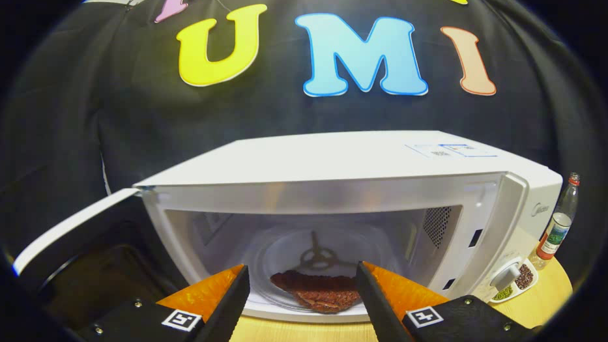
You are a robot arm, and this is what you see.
Which is nearest the camera out of the spot at pixel <161, 234> and the spot at pixel <362, 323>? Reply in plain English.
Looks like the spot at pixel <161, 234>.
Which is nearest the camera out of the spot at pixel <466, 119> and the spot at pixel <461, 243>? Reply in plain English.
Looks like the spot at pixel <461, 243>.
Which is nearest the camera out of the spot at pixel <162, 112> and the spot at pixel <190, 252>? Reply in plain English.
Looks like the spot at pixel <190, 252>.
Could you estimate how far the spot at pixel <159, 142> is from the camera? Reply in plain English.
Roughly 58.9 centimetres.
